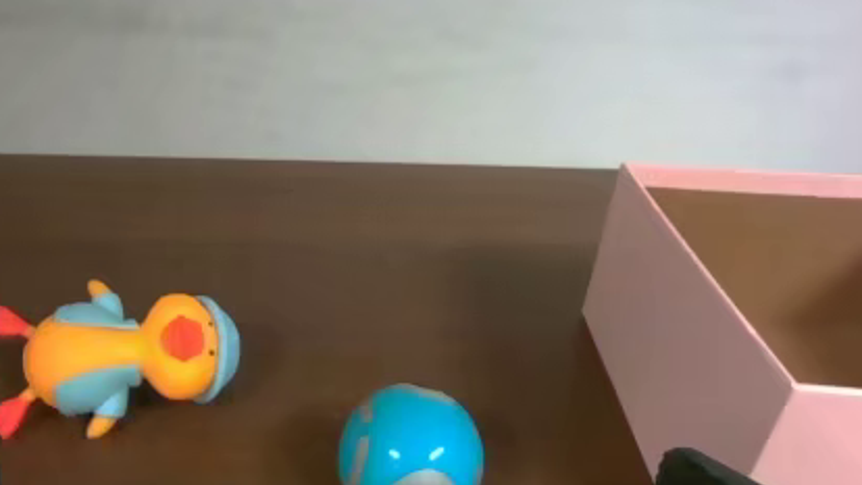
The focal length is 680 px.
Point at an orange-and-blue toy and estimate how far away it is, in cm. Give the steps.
Position in the image: (96, 352)
Edges: (23, 360), (238, 360)
Size in the image = 238 - 23 = 215 px
True size ≈ 10.0 cm
Depth = focal length * true size / size in the image = 680 * 10.0 / 215 = 31.6 cm
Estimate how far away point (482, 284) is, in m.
0.453
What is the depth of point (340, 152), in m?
0.623
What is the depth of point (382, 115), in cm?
60.5
